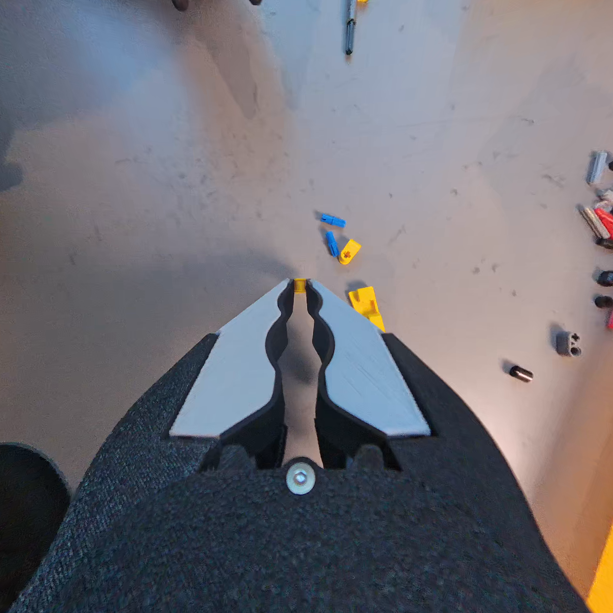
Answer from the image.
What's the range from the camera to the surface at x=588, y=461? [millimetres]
155
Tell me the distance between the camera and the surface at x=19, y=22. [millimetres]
183
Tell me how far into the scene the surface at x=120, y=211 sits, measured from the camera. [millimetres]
168
